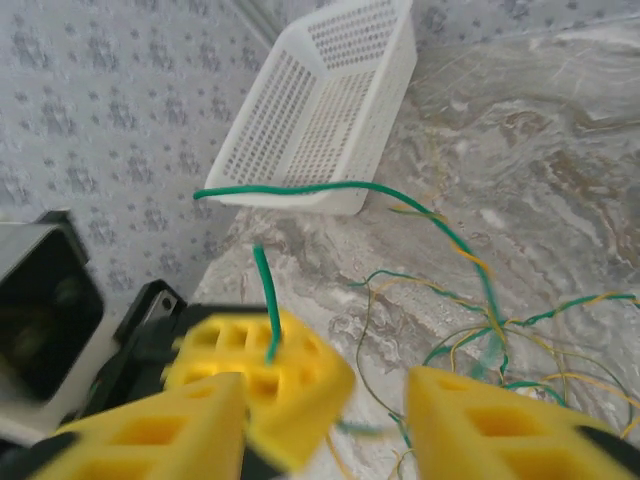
### Give the depth of the surface at [64, 146] relative to the camera. Report lengths in centimetres. A rough figure will do. Say it as you would aloud.
fifty-six centimetres

### How much distance lies between the surface at [64, 146] and the surface at [253, 309], point to point? Report lengths in centimetres. A rough figure will do. Say it as you would aloud.
fifty-five centimetres

### Compare the depth of the surface at [564, 19] and the surface at [213, 466]; which is closer to the camera?
the surface at [213, 466]

### Which one is closer up, the surface at [253, 309] or the surface at [318, 397]?
the surface at [318, 397]

### Tell me the distance between the camera and the surface at [567, 152]. Report lengths in centimetres. A rough figure will do. Say it as you would aloud.
forty centimetres

### Could you work out the distance between the surface at [213, 466] and the surface at [474, 167]? Report lengths in centimetres. A rough figure will do. Say it as you would aloud.
forty-five centimetres

